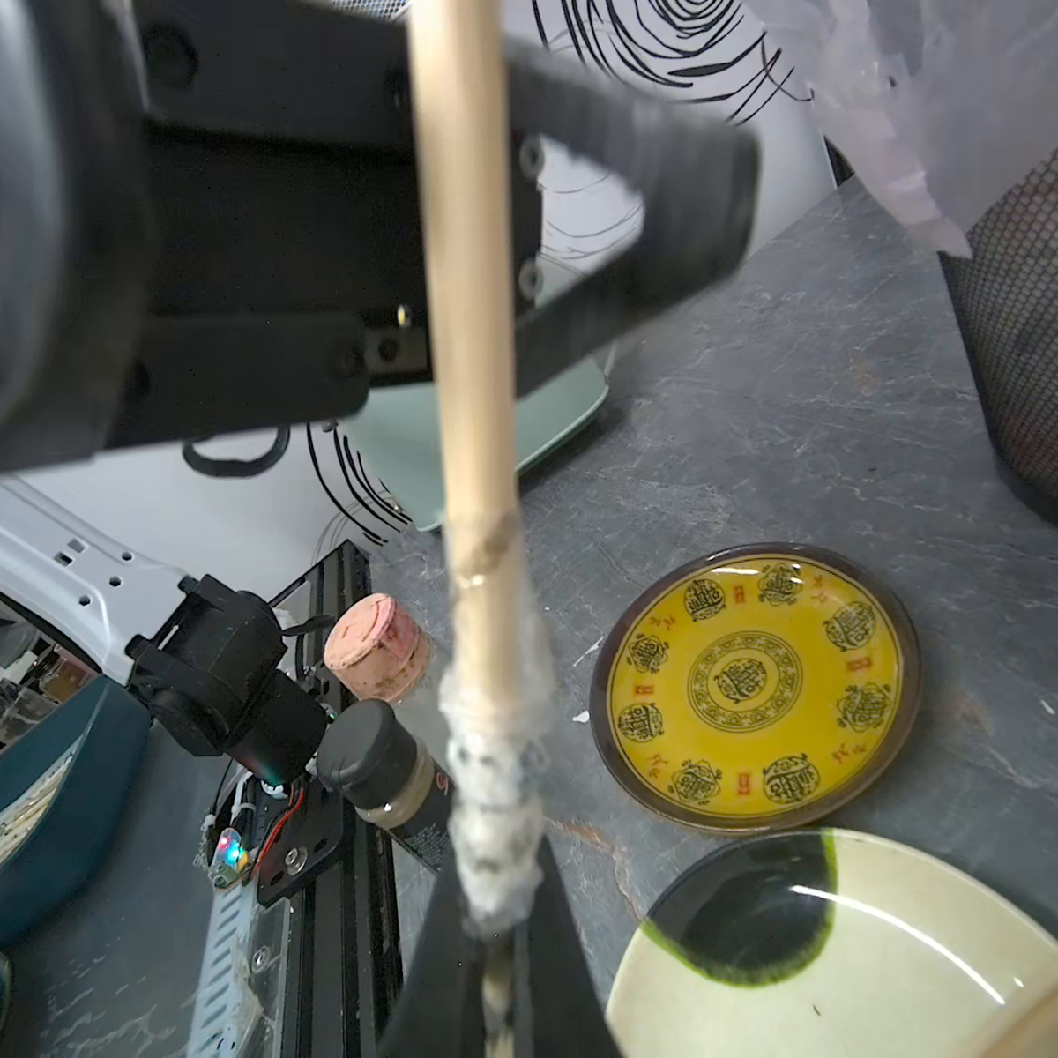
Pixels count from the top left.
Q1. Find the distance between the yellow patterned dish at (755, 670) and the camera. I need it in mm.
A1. Its depth is about 288mm.

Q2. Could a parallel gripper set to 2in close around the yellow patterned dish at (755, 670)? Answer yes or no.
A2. No

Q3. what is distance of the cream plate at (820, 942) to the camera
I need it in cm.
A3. Roughly 20.4cm from the viewpoint.

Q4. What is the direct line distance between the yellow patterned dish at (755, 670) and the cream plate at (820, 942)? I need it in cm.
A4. They're about 10.9cm apart.

